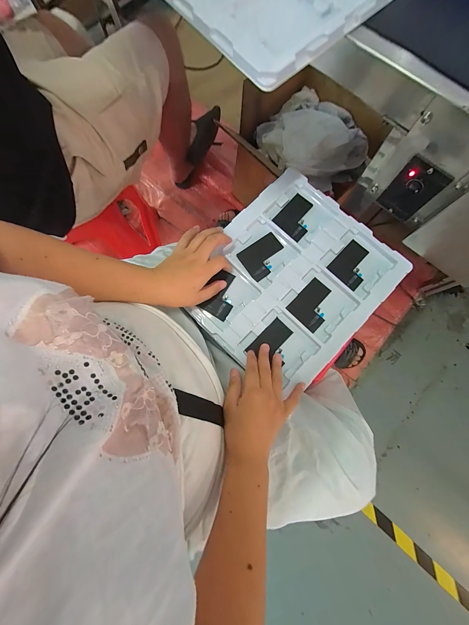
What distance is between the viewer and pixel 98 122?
483 millimetres

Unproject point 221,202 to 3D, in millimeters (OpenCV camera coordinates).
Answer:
(-52, -455, 1065)

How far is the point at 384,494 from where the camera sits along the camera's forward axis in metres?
0.90

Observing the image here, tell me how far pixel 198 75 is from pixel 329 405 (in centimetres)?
152.5

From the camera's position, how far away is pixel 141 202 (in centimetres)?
93.9

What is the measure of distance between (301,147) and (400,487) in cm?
115.1

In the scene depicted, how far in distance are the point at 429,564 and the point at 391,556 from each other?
11.5 cm

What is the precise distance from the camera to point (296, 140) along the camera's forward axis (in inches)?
28.97

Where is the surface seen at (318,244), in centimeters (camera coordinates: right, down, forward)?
(14.5, -11.8, 44.6)

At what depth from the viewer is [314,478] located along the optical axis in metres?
0.38

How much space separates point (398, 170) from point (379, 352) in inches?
29.69

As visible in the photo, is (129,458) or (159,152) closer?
(129,458)

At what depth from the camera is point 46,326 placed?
17.4 cm

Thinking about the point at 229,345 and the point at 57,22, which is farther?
the point at 57,22

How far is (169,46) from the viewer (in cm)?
60.0

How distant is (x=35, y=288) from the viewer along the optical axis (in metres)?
0.17

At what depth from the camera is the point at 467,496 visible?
873mm

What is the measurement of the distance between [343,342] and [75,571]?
390 millimetres

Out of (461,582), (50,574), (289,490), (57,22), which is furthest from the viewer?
(461,582)

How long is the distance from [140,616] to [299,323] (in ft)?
1.18

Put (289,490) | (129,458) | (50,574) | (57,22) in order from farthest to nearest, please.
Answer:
1. (57,22)
2. (289,490)
3. (129,458)
4. (50,574)

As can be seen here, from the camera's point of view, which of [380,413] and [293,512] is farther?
[380,413]

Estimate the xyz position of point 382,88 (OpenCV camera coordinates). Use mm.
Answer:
(289, -437, 504)
